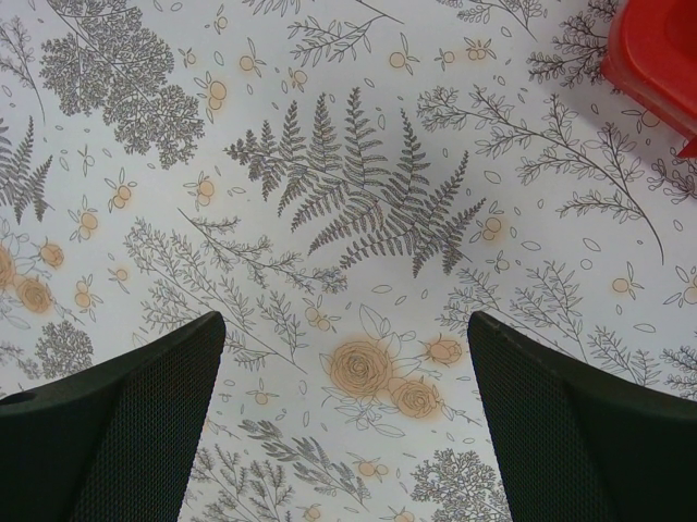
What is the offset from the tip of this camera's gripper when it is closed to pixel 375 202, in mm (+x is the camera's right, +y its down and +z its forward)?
(17, -57, 105)

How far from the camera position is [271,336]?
0.29 m

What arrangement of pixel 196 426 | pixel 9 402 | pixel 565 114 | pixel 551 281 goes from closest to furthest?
pixel 9 402 → pixel 196 426 → pixel 565 114 → pixel 551 281

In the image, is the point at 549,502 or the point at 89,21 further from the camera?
the point at 89,21

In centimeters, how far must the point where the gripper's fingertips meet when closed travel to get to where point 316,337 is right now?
13.8

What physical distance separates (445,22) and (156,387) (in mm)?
224

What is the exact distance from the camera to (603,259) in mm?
237

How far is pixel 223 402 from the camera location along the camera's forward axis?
1.018ft

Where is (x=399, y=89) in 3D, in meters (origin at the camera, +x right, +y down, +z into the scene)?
(0.028, -0.098, 0.237)

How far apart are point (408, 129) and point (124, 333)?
0.25 meters

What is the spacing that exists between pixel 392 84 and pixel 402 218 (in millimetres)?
75

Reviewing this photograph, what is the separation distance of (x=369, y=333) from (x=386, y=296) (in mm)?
27

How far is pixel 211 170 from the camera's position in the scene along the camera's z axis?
0.27 meters

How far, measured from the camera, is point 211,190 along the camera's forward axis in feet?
0.90

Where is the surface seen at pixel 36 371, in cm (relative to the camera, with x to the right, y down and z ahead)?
(-25.0, 8.5, 33.8)

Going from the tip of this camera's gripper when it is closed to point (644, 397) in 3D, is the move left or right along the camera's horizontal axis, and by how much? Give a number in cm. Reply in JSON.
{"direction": "right", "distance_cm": 5.5}

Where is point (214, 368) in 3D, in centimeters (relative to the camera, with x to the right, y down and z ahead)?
(-4.3, 3.3, 13.7)

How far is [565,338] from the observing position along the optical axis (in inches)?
9.92

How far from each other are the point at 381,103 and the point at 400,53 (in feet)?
0.09

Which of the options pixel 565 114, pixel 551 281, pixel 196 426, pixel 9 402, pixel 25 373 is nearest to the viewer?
pixel 9 402

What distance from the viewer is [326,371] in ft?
0.94

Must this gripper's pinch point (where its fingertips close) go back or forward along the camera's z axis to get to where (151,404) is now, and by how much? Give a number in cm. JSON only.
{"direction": "back", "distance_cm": 5.5}

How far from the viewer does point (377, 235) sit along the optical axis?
0.26 meters

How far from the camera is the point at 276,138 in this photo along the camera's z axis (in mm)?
257

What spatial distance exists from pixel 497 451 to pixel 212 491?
0.29 m

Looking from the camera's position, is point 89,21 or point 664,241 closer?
point 664,241

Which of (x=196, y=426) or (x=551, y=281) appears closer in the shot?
(x=196, y=426)
